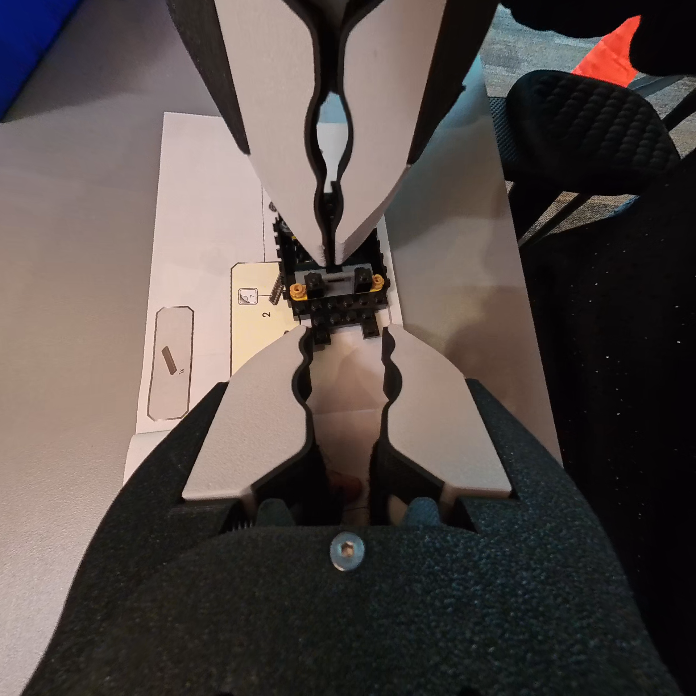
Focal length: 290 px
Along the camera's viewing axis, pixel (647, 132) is 28.7 cm out.
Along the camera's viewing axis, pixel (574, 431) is 16.8 cm out.
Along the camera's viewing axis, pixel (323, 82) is 9.4 cm out.
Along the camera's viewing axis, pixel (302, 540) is 5.1 cm out.
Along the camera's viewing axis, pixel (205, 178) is 17.2 cm out.
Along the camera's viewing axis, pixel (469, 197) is 19.3 cm out.
